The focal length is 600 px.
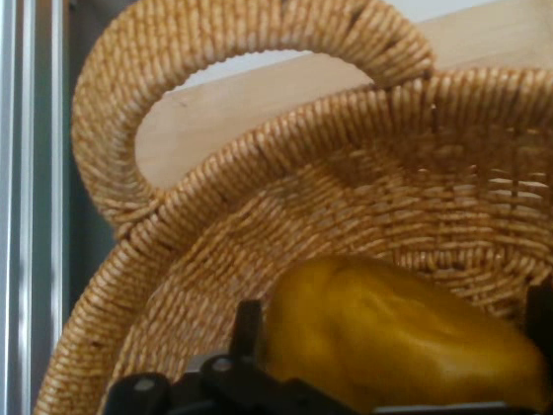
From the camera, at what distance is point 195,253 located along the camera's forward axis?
0.693ft

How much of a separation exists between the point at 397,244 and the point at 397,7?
0.11 meters

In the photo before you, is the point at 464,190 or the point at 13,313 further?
the point at 13,313

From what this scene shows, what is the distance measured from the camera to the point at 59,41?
48.5 cm

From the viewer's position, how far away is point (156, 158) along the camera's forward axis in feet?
0.95

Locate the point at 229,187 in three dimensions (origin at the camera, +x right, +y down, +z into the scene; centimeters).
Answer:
(-1.5, -0.7, 19.2)

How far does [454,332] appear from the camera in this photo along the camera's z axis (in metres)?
0.15

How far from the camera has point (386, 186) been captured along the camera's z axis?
0.694ft

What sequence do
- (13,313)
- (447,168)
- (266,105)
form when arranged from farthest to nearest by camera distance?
(13,313)
(266,105)
(447,168)

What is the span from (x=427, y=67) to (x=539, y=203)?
69mm

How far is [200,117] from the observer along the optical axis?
286mm

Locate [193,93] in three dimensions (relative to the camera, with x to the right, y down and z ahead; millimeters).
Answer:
(-40, -55, 289)

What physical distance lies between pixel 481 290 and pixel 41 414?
0.510 feet

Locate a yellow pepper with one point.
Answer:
[401, 341]

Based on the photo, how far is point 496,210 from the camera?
0.21m

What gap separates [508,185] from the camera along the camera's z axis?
0.20 metres

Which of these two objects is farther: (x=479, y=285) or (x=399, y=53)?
(x=479, y=285)

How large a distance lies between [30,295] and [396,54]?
0.34 m
